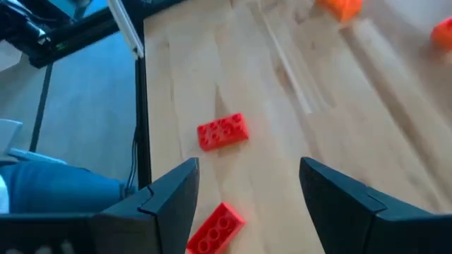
**Question:** With x counting up from the image's left edge, would assigning the red block at (223, 131)'s x to the small orange block at (441, 32) by mistake give an x that is too large or too small?
**Answer:** Too small

**Question:** Would pushing the small orange block at (441, 32) away from the red block at (223, 131) send it rightward in this image?
**Answer:** Yes

